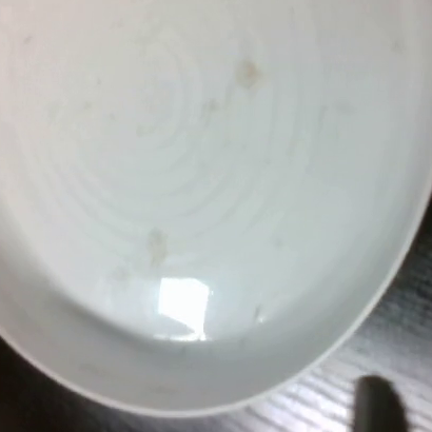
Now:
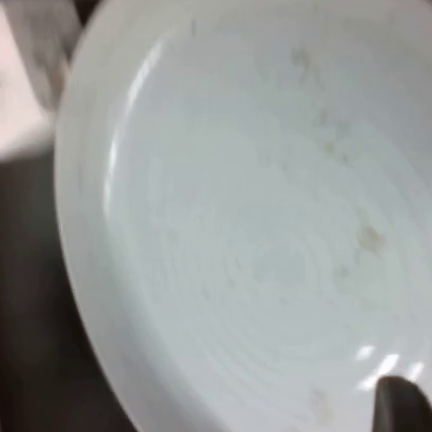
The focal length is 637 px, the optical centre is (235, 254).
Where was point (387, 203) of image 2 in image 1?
[272, 38]
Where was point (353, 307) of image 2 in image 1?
[213, 144]
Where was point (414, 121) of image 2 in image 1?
out of view
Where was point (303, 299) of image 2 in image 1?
[163, 133]
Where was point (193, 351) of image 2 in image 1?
[23, 181]
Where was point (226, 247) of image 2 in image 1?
[87, 66]
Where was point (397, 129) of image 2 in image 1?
out of view
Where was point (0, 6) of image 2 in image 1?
out of view
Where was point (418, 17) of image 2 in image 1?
out of view
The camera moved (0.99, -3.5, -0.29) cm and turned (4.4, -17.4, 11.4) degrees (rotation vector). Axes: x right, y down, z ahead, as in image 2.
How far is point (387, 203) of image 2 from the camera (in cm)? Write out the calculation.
In image 1: (272, 38)
Lens distortion: small
With the camera's turn undone = (272, 38) rotated by (-4.4, 17.4, -11.4) degrees = (430, 58)
Disparity in y = 58 - 203 = -145 px
Pixels from centre = 58 - 254 = -196 px
Depth = (focal length * move down - pixels from centre * move ahead) / disparity = (637 * (-3.5) - (-196) * (-0.29)) / (-145) = (-2229.5 - 56.84) / (-145) = -2286.34 / (-145) = 15.8 cm
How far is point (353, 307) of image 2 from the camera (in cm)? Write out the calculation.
In image 1: (213, 144)
Lens distortion: small
With the camera's turn undone = (213, 144) rotated by (-4.4, 17.4, -11.4) degrees = (391, 178)
Disparity in y = 178 - 307 = -129 px
Pixels from centre = 178 - 254 = -76 px
Depth = (focal length * move down - pixels from centre * move ahead) / disparity = (637 * (-3.5) - (-76) * (-0.29)) / (-129) = (-2229.5 - 22.04) / (-129) = -2251.54 / (-129) = 17.5 cm
